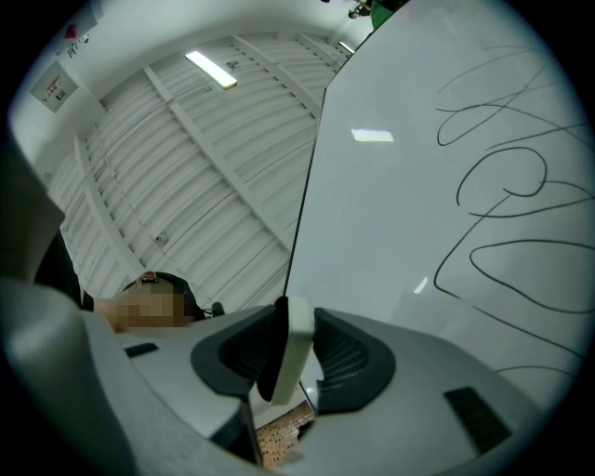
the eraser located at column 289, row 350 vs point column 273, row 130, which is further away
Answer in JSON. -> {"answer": "point column 273, row 130"}
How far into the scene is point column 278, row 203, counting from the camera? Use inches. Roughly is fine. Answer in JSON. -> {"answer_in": 66}
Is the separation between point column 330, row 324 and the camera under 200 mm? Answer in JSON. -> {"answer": true}
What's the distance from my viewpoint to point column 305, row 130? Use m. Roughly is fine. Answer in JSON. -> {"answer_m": 1.79}
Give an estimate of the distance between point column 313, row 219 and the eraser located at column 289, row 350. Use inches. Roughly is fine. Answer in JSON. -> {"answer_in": 13}
